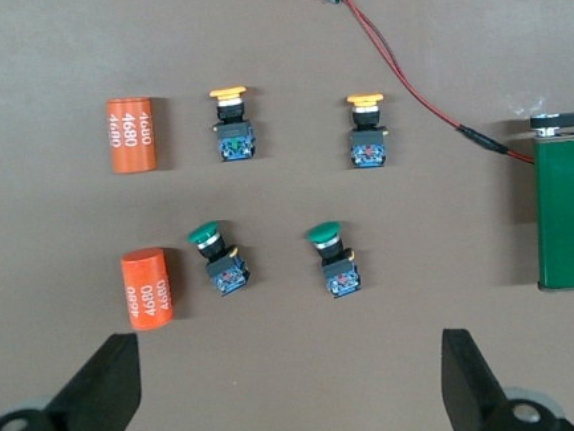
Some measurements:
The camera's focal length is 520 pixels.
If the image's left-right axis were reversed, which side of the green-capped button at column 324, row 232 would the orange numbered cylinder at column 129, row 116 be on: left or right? right
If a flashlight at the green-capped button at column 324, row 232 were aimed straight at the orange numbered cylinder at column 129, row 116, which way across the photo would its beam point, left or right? left
